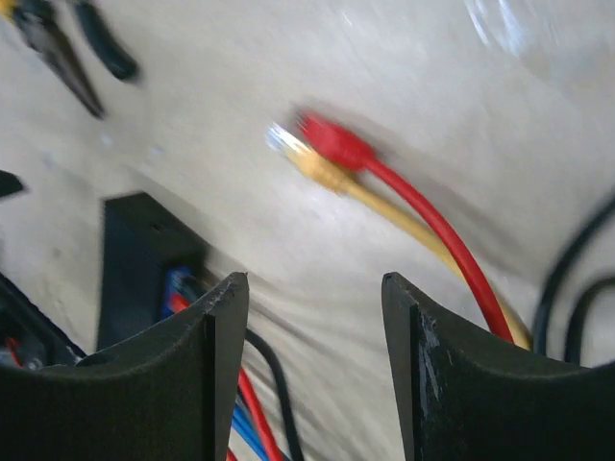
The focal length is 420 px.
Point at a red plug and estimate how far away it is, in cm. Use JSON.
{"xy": [337, 144], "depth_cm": 16.7}
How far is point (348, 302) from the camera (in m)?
0.204
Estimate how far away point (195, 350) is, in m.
0.083
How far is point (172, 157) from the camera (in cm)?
24.1
